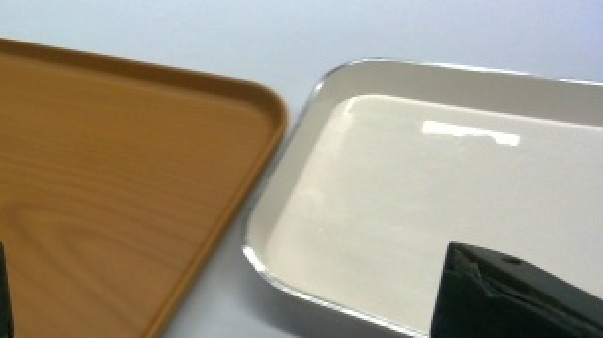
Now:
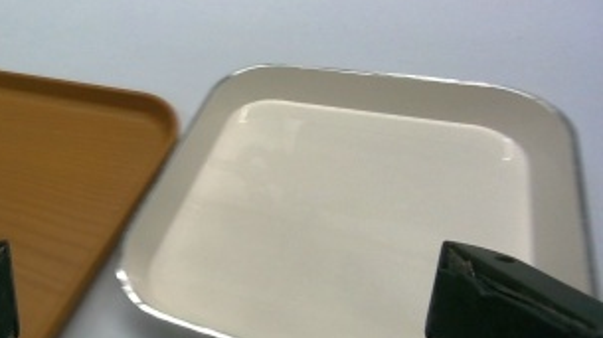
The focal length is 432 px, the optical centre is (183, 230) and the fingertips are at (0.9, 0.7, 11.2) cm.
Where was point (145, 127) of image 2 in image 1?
[250, 115]
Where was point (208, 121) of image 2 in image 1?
[318, 112]
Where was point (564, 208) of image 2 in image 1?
out of view
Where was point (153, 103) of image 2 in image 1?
[256, 92]
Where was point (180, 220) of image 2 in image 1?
[293, 206]
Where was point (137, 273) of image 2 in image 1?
[258, 253]
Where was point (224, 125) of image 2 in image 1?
[330, 118]
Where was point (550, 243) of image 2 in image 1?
out of view
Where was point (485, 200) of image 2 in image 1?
out of view
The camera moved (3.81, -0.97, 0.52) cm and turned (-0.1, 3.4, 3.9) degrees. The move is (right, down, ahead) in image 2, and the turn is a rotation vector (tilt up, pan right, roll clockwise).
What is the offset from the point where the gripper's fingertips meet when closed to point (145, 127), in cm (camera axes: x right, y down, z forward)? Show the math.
Match in image 1: (250, 115)
Lens distortion: small
Corrected for the turn = (250, 115) rotated by (0.1, -3.4, -3.9) degrees = (216, 112)
Disparity in x = 216 − 145 = 71 px
Pixels from centre = 216 − 183 = 33 px
Depth = (focal length × move right − pixels from centre × move ahead) ÷ disparity = (432 × 3.81 − 33 × 0.52) ÷ 71 = (1645.92 − 17.16) ÷ 71 = 1628.76 ÷ 71 = 22.9 cm
Right of the camera = (x − centre x) × depth ÷ focal length = (145 − 183) × 22.9 ÷ 432 = -2.0 cm
Down from the camera = (y − centre y) × depth ÷ focal length = (127 − 230) × 22.9 ÷ 432 = -5.5 cm
From the fingertips = (right, down, depth) − fingertips = (-2.0, -5.5, 22.9) − (0.9, 0.7, 11.2) = (-2.9, -6.2, 11.7) cm
Between the fingers? no
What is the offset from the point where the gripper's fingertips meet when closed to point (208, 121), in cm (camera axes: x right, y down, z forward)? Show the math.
Match in image 1: (318, 112)
Lens distortion: small
Corrected for the turn = (318, 112) rotated by (0.1, -3.4, -3.9) degrees = (282, 105)
Disparity in x = 282 − 208 = 74 px
Pixels from centre = 282 − 183 = 99 px
Depth = (focal length × move right − pixels from centre × move ahead) ÷ disparity = (432 × 3.81 − 99 × 0.52) ÷ 74 = (1645.92 − 51.48) ÷ 74 = 1594.44 ÷ 74 = 21.5 cm
Right of the camera = (x − centre x) × depth ÷ focal length = (208 − 183) × 21.5 ÷ 432 = 1.2 cm
Down from the camera = (y − centre y) × depth ÷ focal length = (121 − 230) × 21.5 ÷ 432 = -5.4 cm
From the fingertips = (right, down, depth) − fingertips = (1.2, -5.4, 21.5) − (0.9, 0.7, 11.2) = (0.3, -6.1, 10.3) cm
Between the fingers? no
